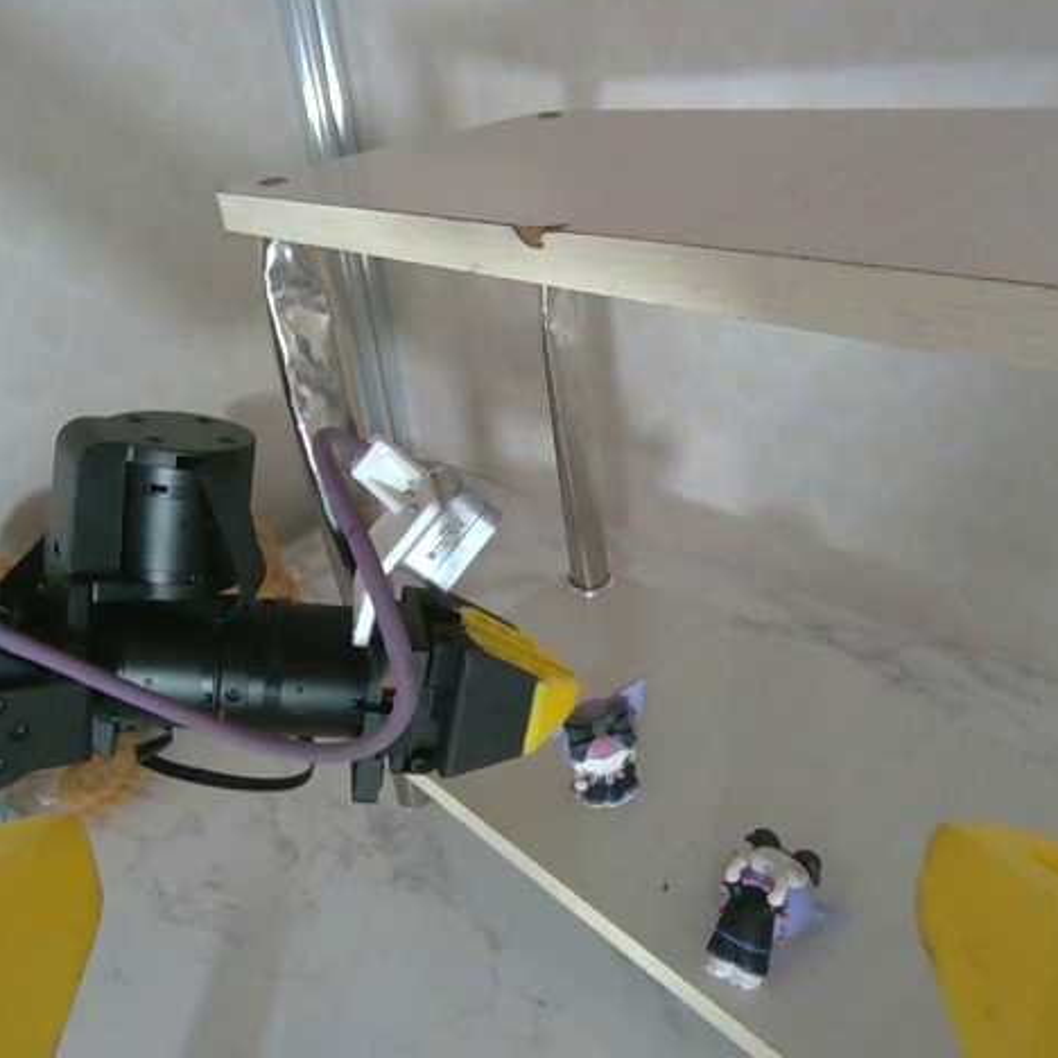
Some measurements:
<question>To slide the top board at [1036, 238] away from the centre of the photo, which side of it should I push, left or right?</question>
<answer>Left</answer>
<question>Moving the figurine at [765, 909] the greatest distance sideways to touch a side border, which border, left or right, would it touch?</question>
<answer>Left</answer>
